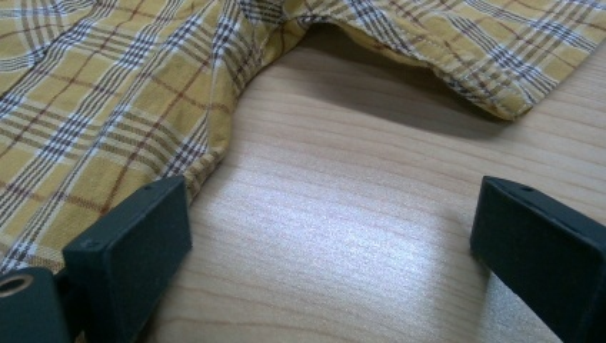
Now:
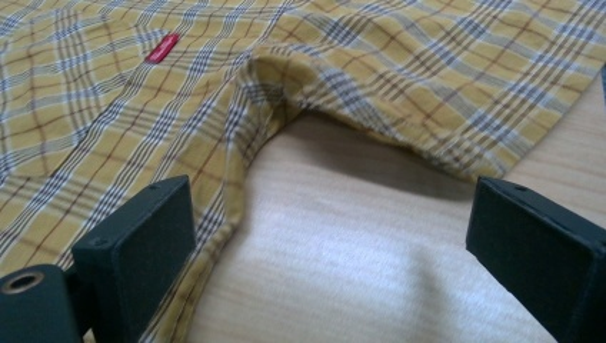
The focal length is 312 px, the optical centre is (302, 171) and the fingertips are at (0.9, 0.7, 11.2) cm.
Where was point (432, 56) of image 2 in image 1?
out of view
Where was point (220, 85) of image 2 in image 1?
[208, 2]
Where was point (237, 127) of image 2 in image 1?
[227, 44]
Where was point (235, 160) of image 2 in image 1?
[222, 80]
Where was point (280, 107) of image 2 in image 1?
[277, 32]
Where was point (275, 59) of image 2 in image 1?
out of view
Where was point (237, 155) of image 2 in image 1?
[226, 75]
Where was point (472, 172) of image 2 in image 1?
[498, 101]
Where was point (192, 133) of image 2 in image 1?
[172, 50]
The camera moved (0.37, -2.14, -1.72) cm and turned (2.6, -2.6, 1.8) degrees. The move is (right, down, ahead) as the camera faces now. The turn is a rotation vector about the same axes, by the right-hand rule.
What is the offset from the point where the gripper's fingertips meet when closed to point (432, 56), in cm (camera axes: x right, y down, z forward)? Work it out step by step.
Match in image 1: out of view, so can't triangulate
Estimated depth ≈ 16.9 cm
Right of the camera = (x - centre x) * depth / focal length = (432 - 302) * 16.9 / 312 = 7.0 cm
Down from the camera = (y - centre y) * depth / focal length = (56 - 171) * 16.9 / 312 = -6.2 cm
From the fingertips = (right, down, depth) - fingertips = (7.0, -6.2, 16.9) - (0.9, 0.7, 11.2) = (6.1, -6.9, 5.7) cm
Would closing now pinch that exact spot? no
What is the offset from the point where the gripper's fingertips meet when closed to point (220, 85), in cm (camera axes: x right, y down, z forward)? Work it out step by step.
Match in image 1: (208, 2)
Lens distortion: small
Without the rotation = (208, 2) rotated by (-2.6, 2.6, -1.8) degrees = (220, 25)
Disparity in y = 25 - 85 = -60 px
Pixels from centre = 25 - 171 = -146 px
Depth = (focal length * move down - pixels from centre * move ahead) / disparity = (312 * (-2.14) - (-146) * (-1.72)) / (-60) = (-667.68 - 251.12) / (-60) = -918.8 / (-60) = 15.3 cm
Right of the camera = (x - centre x) * depth / focal length = (220 - 302) * 15.3 / 312 = -4.0 cm
Down from the camera = (y - centre y) * depth / focal length = (85 - 171) * 15.3 / 312 = -4.2 cm
From the fingertips = (right, down, depth) - fingertips = (-4.0, -4.2, 15.3) - (0.9, 0.7, 11.2) = (-4.9, -4.9, 4.1) cm
Would closing now pinch that exact spot? no
